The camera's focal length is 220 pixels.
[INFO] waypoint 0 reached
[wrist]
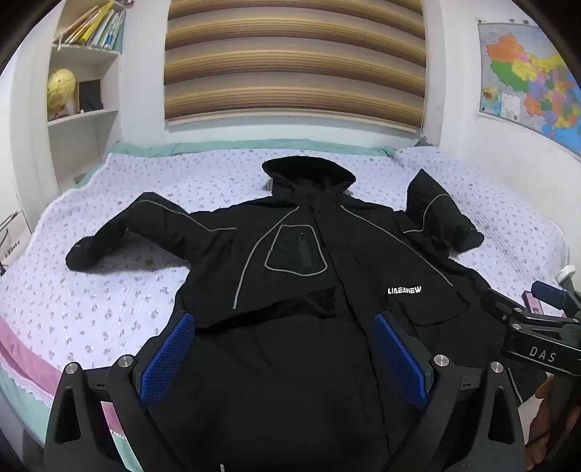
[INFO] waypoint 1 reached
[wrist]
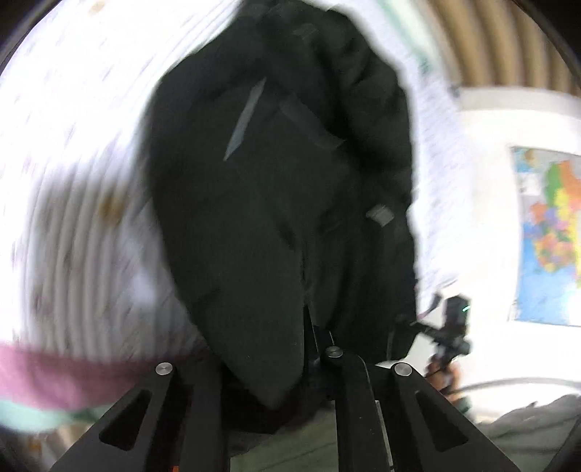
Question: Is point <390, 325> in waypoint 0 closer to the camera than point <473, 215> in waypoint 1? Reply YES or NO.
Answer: YES

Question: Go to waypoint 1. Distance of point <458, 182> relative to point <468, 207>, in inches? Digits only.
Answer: 5.7

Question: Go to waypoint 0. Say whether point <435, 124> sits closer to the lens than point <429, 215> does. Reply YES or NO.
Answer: NO

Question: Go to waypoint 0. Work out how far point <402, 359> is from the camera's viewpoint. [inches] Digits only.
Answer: 2.9

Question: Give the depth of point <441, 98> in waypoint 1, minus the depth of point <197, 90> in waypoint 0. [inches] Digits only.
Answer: -6.6

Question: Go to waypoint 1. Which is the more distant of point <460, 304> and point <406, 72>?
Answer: point <406, 72>

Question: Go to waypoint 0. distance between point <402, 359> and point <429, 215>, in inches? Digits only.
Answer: 18.1

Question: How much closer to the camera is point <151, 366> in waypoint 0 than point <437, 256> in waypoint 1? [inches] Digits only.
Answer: 24.8

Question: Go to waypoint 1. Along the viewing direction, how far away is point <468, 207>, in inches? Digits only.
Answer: 30.4

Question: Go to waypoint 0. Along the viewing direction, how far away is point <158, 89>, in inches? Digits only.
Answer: 31.0

